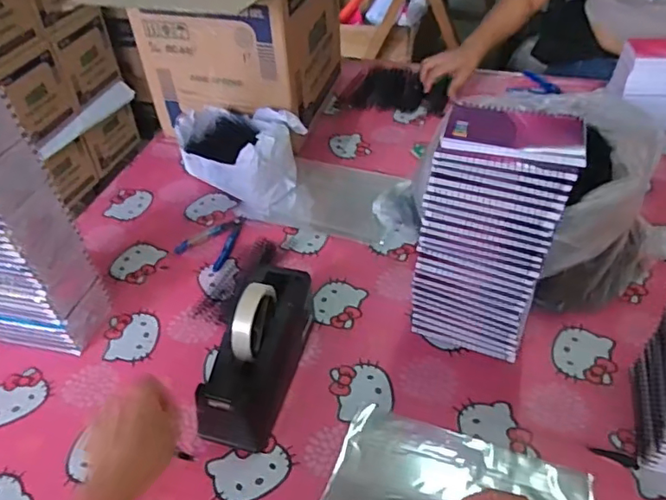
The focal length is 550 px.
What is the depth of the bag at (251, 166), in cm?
93.6
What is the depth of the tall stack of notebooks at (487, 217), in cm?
63.7
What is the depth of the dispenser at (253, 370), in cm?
64.1
